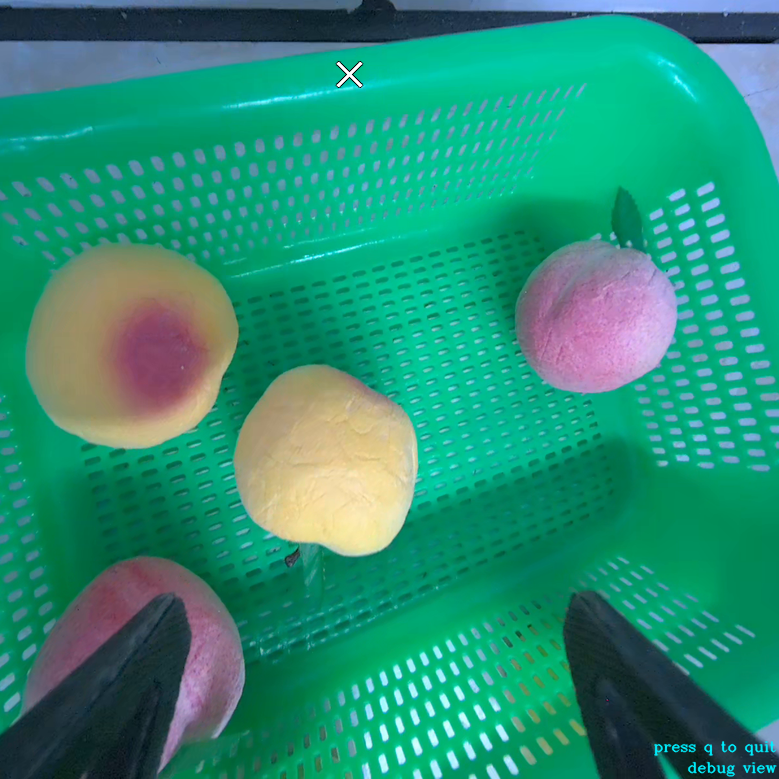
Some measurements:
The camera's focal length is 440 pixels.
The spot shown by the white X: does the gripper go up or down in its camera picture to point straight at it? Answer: up
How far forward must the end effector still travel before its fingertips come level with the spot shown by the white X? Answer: 108 mm
